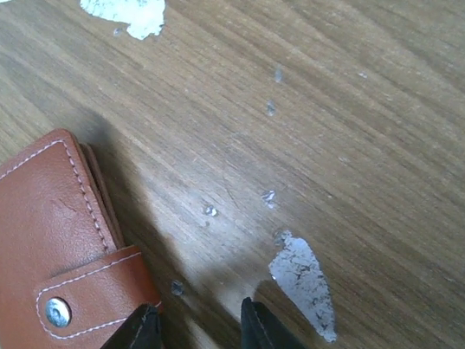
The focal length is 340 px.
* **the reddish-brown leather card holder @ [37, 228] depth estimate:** 11.7 cm
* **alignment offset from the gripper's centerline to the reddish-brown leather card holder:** 5.7 cm left / 1.3 cm up
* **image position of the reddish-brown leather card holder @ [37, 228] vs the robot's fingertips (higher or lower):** higher
